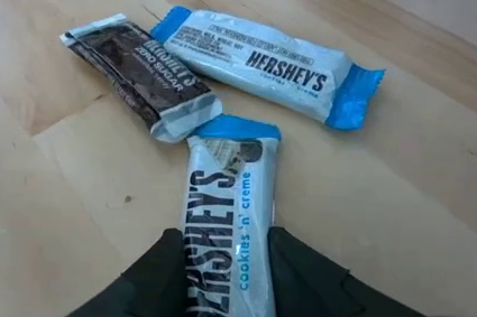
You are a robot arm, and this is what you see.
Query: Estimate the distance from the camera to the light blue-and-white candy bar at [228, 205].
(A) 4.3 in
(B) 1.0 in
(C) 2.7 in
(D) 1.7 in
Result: A
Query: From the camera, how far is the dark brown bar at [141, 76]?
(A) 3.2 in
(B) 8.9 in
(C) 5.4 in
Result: C
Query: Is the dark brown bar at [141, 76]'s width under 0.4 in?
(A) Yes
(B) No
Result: B
